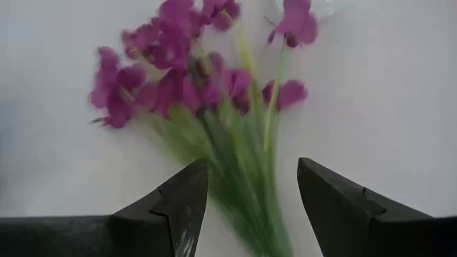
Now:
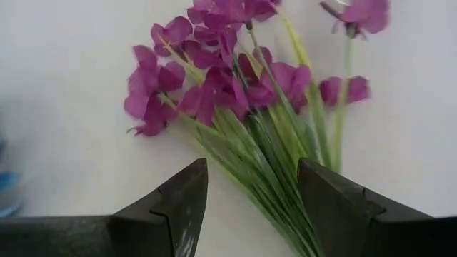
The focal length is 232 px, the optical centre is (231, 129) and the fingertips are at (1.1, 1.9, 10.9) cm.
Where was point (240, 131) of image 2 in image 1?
[194, 124]
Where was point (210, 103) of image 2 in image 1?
[167, 98]
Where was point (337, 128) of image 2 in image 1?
[273, 124]
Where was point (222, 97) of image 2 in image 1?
[178, 94]
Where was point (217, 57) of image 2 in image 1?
[172, 62]
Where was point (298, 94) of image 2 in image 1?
[240, 94]
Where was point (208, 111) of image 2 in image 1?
[164, 105]
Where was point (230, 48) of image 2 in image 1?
[185, 53]
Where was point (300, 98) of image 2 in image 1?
[243, 98]
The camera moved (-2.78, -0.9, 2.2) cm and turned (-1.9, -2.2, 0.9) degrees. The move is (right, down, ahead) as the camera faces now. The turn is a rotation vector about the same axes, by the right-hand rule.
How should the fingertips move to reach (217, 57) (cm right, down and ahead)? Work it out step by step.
In image 1: (172, 62)
Lens distortion: small
With the camera's turn undone = (172, 62) rotated by (1.9, 2.2, -0.9) degrees = (180, 55)
Shift in x = 180 − 217 = -37 px
Pixels from centre = 180 − 231 = -51 px
Depth = (focal length × move right − pixels from centre × move ahead) ÷ shift = (232 × (-2.78) − (-51) × 2.2) ÷ (-37) = (-644.96 − (-112.2)) ÷ (-37) = -532.76 ÷ (-37) = 14.4 cm
Right of the camera = (x − centre x) × depth ÷ focal length = (217 − 231) × 14.4 ÷ 232 = -0.9 cm
Down from the camera = (y − centre y) × depth ÷ focal length = (57 − 129) × 14.4 ÷ 232 = -4.5 cm
From the fingertips = (right, down, depth) − fingertips = (-0.9, -4.5, 14.4) − (1.1, 1.9, 10.9) = (-2.0, -6.4, 3.5) cm
Would the fingertips close on that exact spot? no
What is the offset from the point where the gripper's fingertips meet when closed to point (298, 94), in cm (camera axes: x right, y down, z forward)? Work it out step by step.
In image 1: (240, 94)
Lens distortion: small
With the camera's turn undone = (240, 94) rotated by (1.9, 2.2, -0.9) degrees = (248, 86)
Shift in x = 248 − 298 = -50 px
Pixels from centre = 248 − 231 = 17 px
Depth = (focal length × move right − pixels from centre × move ahead) ÷ shift = (232 × (-2.78) − 17 × 2.2) ÷ (-50) = (-644.96 − 37.4) ÷ (-50) = -682.36 ÷ (-50) = 13.6 cm
Right of the camera = (x − centre x) × depth ÷ focal length = (298 − 231) × 13.6 ÷ 232 = 3.9 cm
Down from the camera = (y − centre y) × depth ÷ focal length = (94 − 129) × 13.6 ÷ 232 = -2.1 cm
From the fingertips = (right, down, depth) − fingertips = (3.9, -2.1, 13.6) − (1.1, 1.9, 10.9) = (2.8, -4.0, 2.7) cm
Would the fingertips close on that exact spot? no
